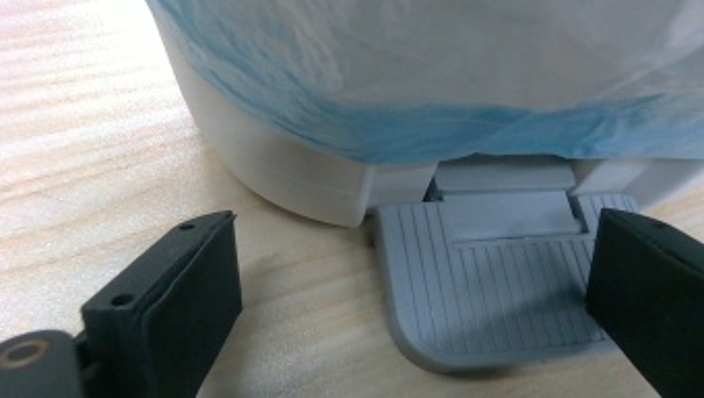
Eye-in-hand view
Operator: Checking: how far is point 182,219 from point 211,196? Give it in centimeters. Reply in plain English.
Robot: Estimated: 0.9cm.
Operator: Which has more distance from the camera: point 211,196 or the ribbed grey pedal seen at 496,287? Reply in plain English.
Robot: Point 211,196 is the farther one.
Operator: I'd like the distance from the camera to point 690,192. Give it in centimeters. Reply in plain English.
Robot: Estimated at 13.7cm.
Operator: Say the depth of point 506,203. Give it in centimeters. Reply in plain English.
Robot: Depth: 10.8cm.
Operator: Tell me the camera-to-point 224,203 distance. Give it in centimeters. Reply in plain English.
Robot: 12.0cm or so.
